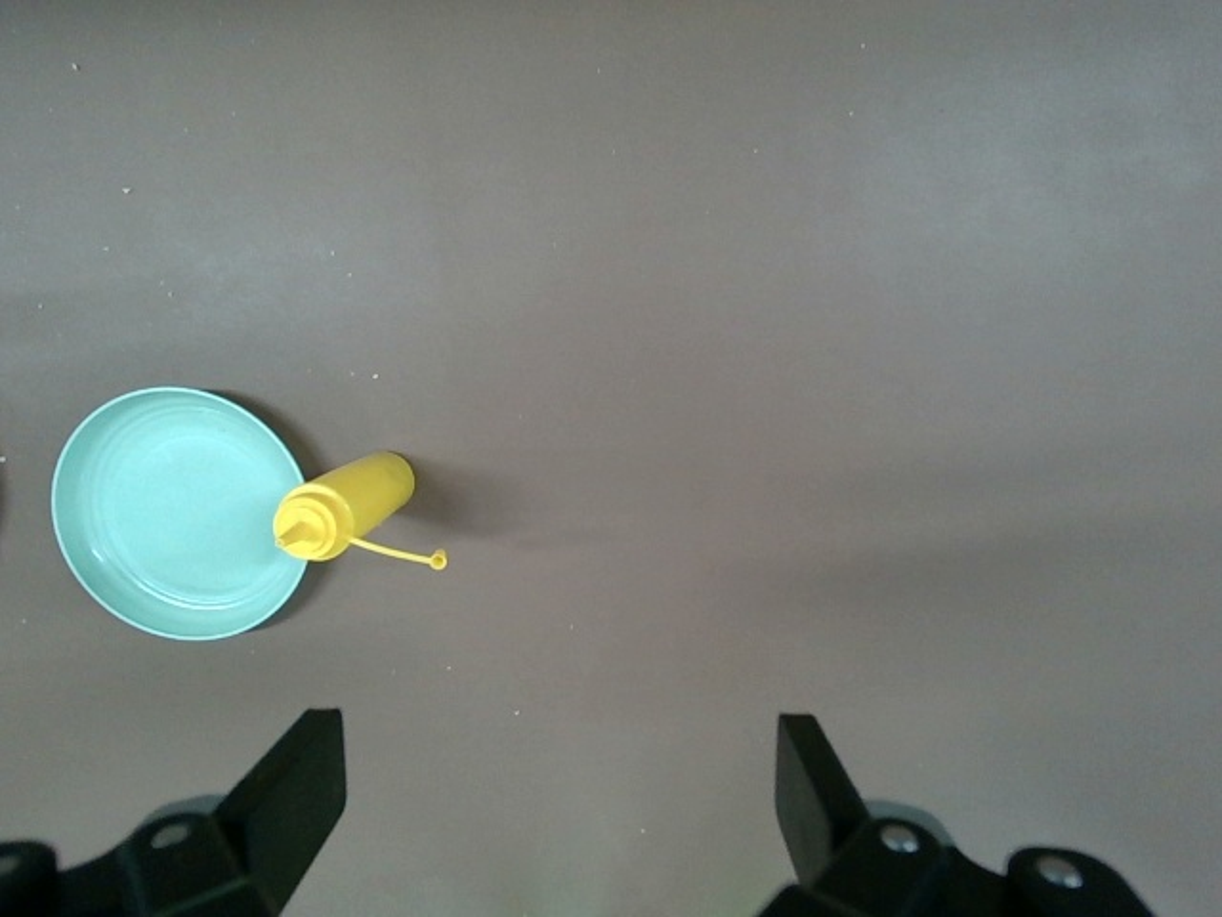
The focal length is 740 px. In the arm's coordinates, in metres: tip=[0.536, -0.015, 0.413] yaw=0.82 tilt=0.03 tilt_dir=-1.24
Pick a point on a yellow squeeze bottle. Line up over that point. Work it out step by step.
Yellow squeeze bottle: at (325, 516)
Going straight down, the gripper lands at: (604, 462)
Gap right in the image: about -0.158 m
Gap up in the image: about -0.008 m
Image right, in the arm's axes = (cos(yaw), sin(yaw)) = (cos(0.82), sin(0.82)) = (0.682, 0.731)
Image up, in the arm's axes = (-sin(yaw), cos(yaw)) = (-0.731, 0.682)
Move = gap right * image right + gap up * image up = -0.158 * (0.682, 0.731) + (-0.008) * (-0.731, 0.682) = (-0.102, -0.121) m
Target = tip + move = (0.536, -0.015) + (-0.102, -0.121) = (0.434, -0.136) m
Distance to move = sqrt((-0.102)^2 + (-0.121)^2) = 0.158 m
Lined up before the move (within 0.02 m)? 0.158 >= 0.02, so no
